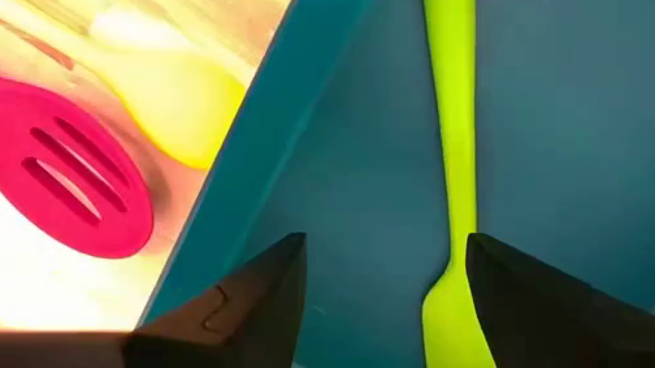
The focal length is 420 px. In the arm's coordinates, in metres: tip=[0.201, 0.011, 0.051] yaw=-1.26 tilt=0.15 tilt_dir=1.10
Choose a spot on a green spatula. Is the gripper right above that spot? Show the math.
Green spatula: pixel (452, 137)
Spot straight below the gripper: (391, 184)
Gap right in the picture: about 0.022 m
Gap up in the picture: about 0.020 m
Picture right, in the arm's axes = (cos(yaw), sin(yaw)) = (cos(-1.26), sin(-1.26)) = (0.306, -0.952)
Picture up, in the arm's axes = (-sin(yaw), cos(yaw)) = (0.952, 0.306)
Move = gap right * picture right + gap up * picture up = 0.022 * (0.306, -0.952) + 0.020 * (0.952, 0.306) = (0.026, -0.015) m
New position = tip + move = (0.201, 0.011) + (0.026, -0.015) = (0.227, -0.004) m
Length of the move = sqrt(0.026^2 + (-0.015)^2) = 0.030 m
Lined up (within 0.02 m)? 0.030 >= 0.02, so no
